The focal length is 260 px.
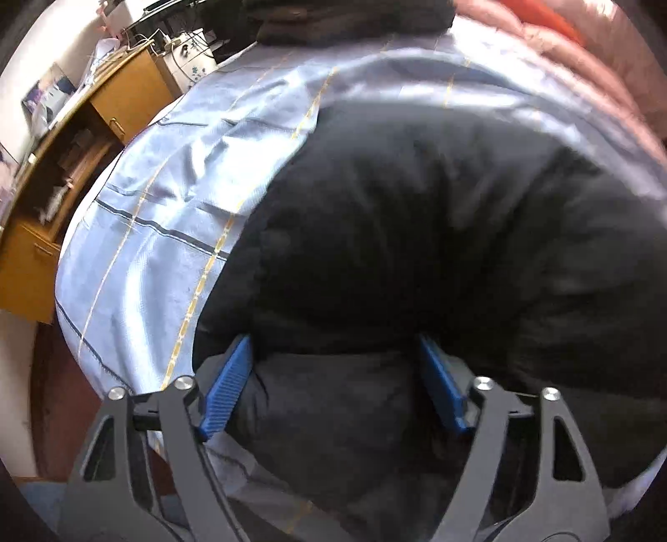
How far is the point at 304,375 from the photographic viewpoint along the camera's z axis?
108 mm

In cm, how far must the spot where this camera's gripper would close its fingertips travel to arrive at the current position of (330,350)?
1.9

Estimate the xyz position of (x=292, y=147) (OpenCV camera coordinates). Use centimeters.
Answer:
(-4.3, -12.5, 24.9)

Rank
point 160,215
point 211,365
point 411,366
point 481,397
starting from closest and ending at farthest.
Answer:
point 481,397
point 211,365
point 411,366
point 160,215

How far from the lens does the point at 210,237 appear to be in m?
0.200

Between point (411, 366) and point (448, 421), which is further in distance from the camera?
point (411, 366)

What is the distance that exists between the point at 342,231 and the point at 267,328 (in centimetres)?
5.4

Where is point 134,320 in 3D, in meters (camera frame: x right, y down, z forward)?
(-0.177, 0.049, 0.175)

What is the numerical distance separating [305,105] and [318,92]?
1.15 inches

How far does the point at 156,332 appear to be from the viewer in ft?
0.562

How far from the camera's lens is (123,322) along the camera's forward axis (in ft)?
0.568

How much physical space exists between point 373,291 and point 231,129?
0.293 metres

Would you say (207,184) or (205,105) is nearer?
(207,184)

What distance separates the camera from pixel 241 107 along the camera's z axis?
0.297 metres

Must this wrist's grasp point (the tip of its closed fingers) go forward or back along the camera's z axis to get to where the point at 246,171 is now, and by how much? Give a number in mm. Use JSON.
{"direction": "forward", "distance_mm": 98}

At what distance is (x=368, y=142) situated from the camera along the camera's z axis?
10.1 cm

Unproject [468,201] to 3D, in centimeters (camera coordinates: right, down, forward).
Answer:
(5.5, -2.6, 9.1)

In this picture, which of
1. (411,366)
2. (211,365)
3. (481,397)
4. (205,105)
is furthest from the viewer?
(205,105)

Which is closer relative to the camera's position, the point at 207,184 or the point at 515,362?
the point at 515,362

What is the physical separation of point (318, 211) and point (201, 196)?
0.176 meters

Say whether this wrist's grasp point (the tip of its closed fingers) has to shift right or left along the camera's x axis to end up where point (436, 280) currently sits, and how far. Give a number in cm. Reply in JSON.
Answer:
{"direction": "right", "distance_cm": 4.4}

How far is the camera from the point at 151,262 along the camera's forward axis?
0.199m

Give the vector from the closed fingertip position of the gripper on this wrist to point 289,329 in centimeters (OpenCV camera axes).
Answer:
(-1.9, -0.7, -2.1)

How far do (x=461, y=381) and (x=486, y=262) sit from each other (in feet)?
0.159

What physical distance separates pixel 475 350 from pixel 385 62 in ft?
1.284

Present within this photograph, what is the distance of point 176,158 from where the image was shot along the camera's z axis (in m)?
0.254

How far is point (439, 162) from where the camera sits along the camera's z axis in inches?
3.75
